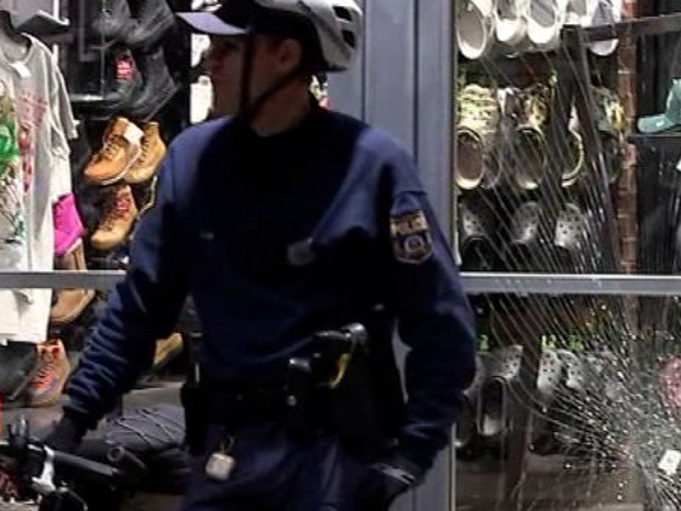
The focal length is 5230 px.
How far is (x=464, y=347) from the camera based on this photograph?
33.2ft

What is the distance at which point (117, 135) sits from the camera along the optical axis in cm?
1328

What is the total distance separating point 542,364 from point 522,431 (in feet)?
0.56

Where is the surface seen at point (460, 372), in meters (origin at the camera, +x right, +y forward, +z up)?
(0.23, 10.06, -0.22)

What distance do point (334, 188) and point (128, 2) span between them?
3.15m

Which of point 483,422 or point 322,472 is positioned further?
point 483,422

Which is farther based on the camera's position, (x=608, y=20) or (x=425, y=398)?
(x=608, y=20)

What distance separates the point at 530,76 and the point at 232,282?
2248 millimetres

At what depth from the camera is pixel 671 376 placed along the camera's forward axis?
12.1 meters

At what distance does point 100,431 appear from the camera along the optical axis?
12241 millimetres

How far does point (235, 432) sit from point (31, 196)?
3456mm

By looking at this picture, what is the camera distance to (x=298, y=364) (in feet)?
32.6

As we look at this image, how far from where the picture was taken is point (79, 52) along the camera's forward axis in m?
13.3

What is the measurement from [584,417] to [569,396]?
0.06 meters

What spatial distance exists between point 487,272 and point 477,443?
1.33 ft

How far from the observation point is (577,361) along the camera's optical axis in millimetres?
12210

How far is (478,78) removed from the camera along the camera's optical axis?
12.4 m

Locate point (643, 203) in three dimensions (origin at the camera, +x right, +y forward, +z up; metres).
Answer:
(0.71, 12.18, 0.12)

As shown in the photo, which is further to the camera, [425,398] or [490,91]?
[490,91]

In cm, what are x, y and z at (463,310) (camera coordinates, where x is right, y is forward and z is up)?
(24, 1016, -11)

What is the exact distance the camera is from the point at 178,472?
40.1 feet
